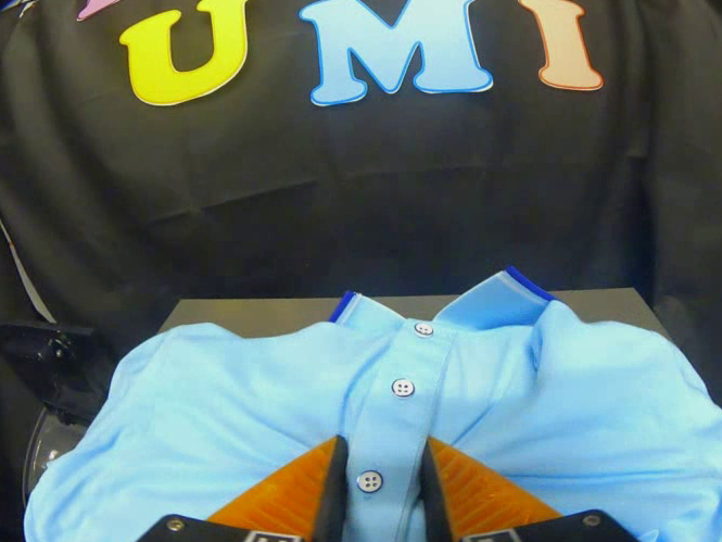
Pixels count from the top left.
**Question:** does point (363,260) exceed 10 inches in distance from the camera
Return a boolean.
**Answer:** true

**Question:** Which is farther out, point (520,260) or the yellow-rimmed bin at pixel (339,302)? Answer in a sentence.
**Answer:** I don't see the yellow-rimmed bin anywhere in the frame.

**Question:** Find the light blue polo shirt and give the pixel.
**Answer:** (577,415)

**Question:** How far off is point (152,390) from whoever took this picture? Use inches. No need to be exact. Tell me briefly.
**Answer:** Depth: 7 inches.

